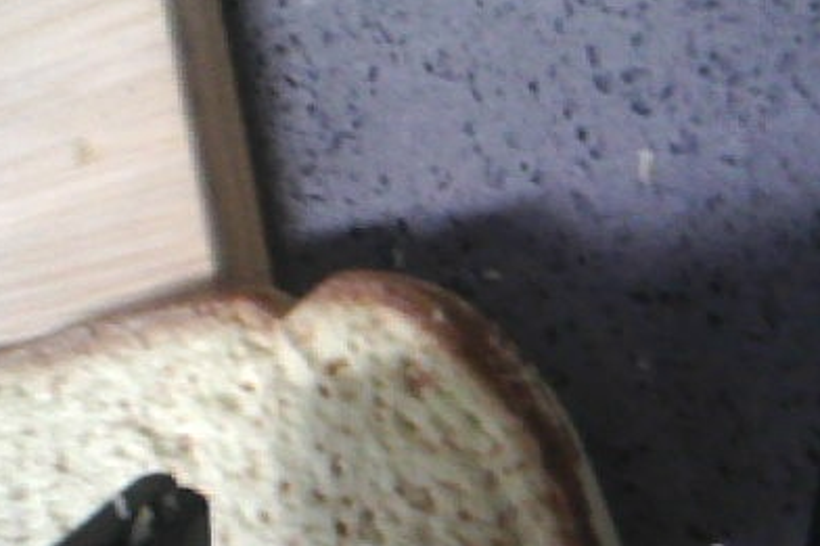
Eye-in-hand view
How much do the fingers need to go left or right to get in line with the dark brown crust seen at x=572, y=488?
9 mm to the right.
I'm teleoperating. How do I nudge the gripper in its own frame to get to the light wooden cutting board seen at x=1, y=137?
91 mm to the left, 26 mm up, 84 mm forward.
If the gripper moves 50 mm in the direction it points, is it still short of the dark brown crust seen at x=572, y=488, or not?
No.
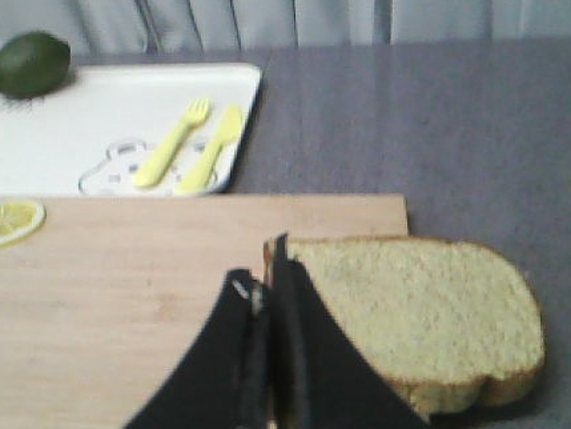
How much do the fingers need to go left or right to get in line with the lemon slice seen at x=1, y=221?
187 mm to the left.
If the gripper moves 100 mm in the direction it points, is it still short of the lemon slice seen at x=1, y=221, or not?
Yes.
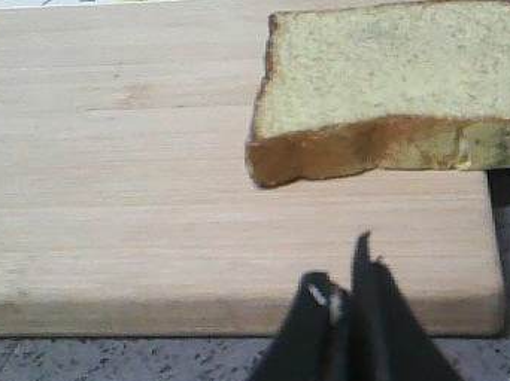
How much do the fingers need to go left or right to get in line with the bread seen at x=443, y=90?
35 mm to the right.
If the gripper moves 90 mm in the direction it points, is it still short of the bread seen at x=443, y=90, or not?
Yes.
